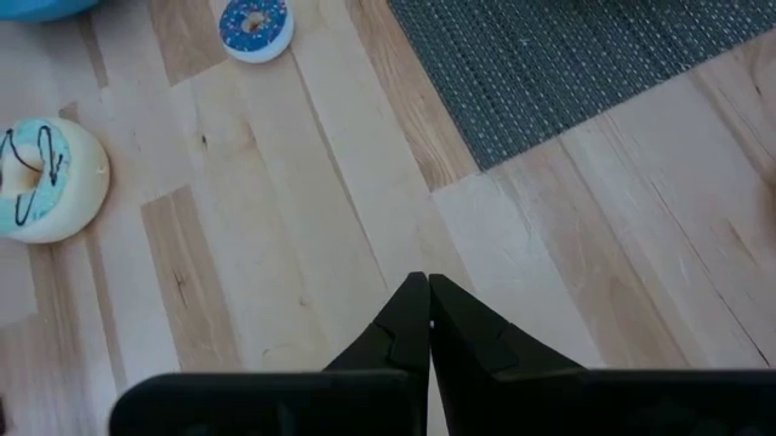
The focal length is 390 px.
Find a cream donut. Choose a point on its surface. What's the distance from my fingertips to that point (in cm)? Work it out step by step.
Where the fingertips would meet: at (427, 287), depth ~ 10.9 cm
Cream donut: at (55, 167), depth ~ 24.0 cm
Forward = object depth - fingertip depth = 24.0 - 10.9 = 13.1 cm
Right of the fingertips ~ -21.6 cm
Down from the fingertips ~ -5.1 cm
Distance = sqrt(forward**2 + right**2 + down**2) = sqrt(13.1**2 + (-21.6)**2 + (-5.1)**2) = 25.8 cm
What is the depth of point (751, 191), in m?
0.200
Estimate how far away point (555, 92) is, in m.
0.226
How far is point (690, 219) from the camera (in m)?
0.202
